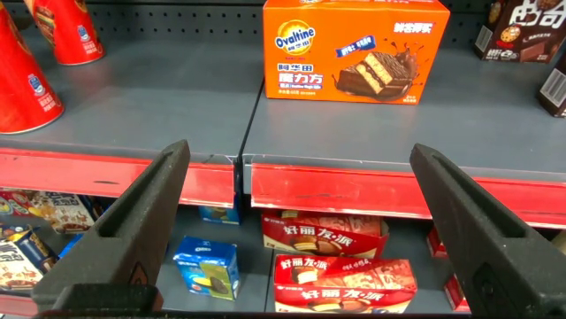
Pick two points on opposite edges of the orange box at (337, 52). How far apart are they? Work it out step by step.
Physical span ≈ 16.5 cm
Opposite edges: (264, 52), (436, 52)
Span in the image = 436 - 264 = 172 px
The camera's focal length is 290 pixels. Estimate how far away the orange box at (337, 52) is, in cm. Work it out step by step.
Depth = focal length · physical span / span in the image = 290 · 16.5 / 172 = 27.8 cm
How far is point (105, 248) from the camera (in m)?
0.071
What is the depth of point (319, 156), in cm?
25.3
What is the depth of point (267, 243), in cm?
60.4
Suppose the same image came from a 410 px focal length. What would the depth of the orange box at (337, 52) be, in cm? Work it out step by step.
Depth = focal length · physical span / span in the image = 410 · 16.5 / 172 = 39.3 cm
